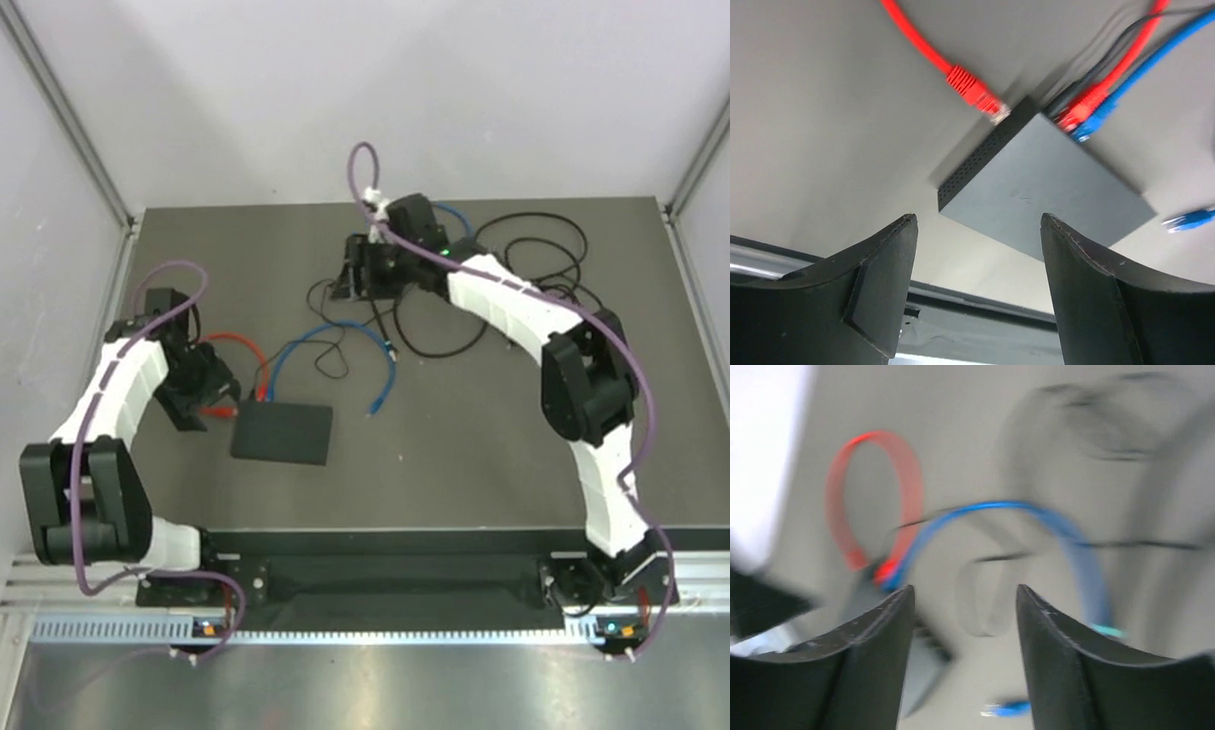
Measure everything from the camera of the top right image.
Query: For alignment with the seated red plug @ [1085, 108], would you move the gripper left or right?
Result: Right!
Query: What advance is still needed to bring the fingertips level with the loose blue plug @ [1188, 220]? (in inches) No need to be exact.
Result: 3 in ahead.
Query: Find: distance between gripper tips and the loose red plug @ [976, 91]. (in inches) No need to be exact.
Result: It measures 3 in.
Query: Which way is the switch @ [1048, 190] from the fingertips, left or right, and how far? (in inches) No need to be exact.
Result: 2 in right, approximately.
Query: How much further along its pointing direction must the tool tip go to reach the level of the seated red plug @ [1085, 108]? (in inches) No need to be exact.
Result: 3 in or so.
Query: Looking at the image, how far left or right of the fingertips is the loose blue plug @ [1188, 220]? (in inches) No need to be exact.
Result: 8 in right or so.
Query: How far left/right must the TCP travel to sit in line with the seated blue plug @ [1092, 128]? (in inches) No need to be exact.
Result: It comes to 3 in right.
